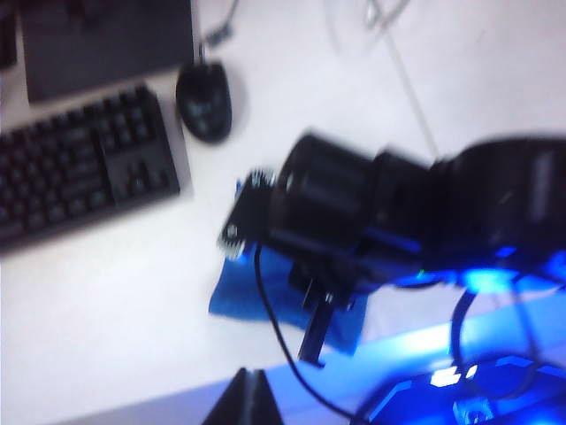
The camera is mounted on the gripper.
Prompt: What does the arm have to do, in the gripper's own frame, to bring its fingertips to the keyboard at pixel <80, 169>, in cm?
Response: left 22.5, down 9.4, forward 34.5

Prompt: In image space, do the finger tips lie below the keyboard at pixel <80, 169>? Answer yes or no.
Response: yes

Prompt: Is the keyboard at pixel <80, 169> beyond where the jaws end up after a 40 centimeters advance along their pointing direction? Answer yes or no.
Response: no

